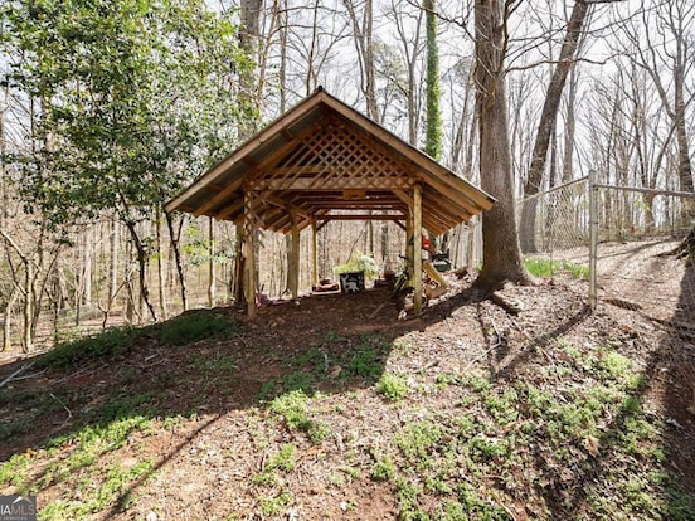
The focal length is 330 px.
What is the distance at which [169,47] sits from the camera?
19.5 ft

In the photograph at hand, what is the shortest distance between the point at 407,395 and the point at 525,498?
1228 millimetres

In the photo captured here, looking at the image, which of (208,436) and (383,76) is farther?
(383,76)

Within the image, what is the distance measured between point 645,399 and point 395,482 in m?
2.32

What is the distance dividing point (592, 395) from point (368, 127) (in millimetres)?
3918

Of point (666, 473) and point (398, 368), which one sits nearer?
point (666, 473)

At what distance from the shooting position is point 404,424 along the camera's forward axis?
9.29 ft

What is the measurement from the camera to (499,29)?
4097mm

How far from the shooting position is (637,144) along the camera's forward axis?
1594cm

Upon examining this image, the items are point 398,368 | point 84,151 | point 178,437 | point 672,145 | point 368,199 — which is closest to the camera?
point 178,437

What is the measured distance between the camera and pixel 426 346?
409 centimetres

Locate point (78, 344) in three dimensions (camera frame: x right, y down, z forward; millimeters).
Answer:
(-3570, 1117, 4625)

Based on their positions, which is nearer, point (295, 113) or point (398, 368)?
point (398, 368)

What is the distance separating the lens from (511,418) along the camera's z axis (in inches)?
109

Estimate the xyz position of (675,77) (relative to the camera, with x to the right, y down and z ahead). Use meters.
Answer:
(13.29, -7.41, 12.87)

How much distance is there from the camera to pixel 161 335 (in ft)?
16.3

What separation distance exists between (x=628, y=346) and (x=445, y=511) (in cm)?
275

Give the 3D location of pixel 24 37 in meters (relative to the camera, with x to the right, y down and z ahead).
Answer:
(-4.32, -3.00, 4.69)

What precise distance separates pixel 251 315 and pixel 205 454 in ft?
9.49

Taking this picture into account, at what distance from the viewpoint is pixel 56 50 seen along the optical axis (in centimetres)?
492

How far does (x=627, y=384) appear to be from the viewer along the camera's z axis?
294 centimetres

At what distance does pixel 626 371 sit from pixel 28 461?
5.22 m

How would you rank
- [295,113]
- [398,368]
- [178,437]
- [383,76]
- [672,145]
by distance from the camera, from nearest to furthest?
[178,437]
[398,368]
[295,113]
[383,76]
[672,145]
